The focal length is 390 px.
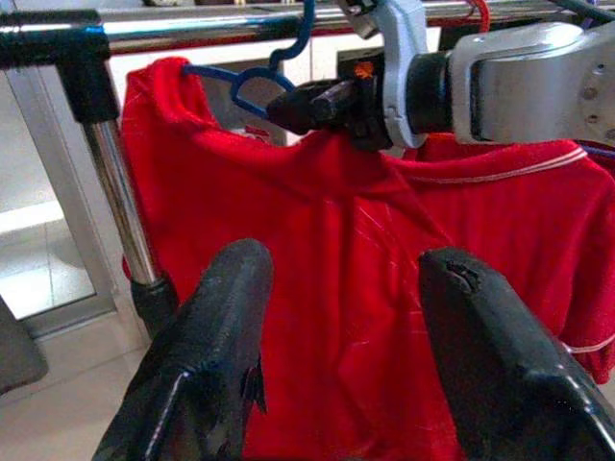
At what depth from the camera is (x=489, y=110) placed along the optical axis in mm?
205

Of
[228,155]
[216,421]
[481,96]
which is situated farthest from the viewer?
[228,155]

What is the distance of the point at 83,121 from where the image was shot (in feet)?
0.727

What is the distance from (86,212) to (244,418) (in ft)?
3.313

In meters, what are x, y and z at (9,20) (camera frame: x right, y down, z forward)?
(-0.140, -0.096, 0.180)

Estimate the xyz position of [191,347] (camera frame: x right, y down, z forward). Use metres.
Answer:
(-0.019, 0.019, 0.061)

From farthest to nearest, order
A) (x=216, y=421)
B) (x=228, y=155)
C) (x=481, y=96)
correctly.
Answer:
(x=228, y=155), (x=481, y=96), (x=216, y=421)

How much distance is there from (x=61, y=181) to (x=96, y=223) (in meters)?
0.118

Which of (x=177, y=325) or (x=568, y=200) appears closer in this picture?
(x=177, y=325)

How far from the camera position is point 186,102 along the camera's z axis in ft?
1.038

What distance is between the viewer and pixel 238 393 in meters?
0.069

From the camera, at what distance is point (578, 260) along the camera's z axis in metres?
0.382

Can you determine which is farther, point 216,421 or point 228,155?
point 228,155

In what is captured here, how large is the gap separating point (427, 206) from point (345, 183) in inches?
3.51

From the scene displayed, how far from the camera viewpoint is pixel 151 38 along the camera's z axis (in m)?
0.218

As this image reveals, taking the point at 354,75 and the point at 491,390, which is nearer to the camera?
the point at 491,390

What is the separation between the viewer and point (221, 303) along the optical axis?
0.070 metres

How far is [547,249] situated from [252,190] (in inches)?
11.21

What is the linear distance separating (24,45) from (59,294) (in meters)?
1.106

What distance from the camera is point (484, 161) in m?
0.339

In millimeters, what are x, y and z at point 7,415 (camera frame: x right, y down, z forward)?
(-729, 445, 931)

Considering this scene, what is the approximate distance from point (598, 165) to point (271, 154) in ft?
0.949

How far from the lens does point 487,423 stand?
66 mm
